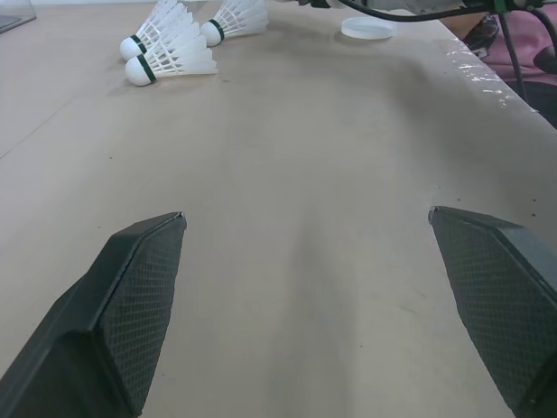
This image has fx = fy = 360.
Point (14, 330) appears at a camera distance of 6 in.
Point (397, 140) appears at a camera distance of 10 in.
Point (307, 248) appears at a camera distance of 7 in.
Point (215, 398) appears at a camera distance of 5 in.
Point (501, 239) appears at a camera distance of 3 in.
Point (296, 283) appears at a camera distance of 6 in.
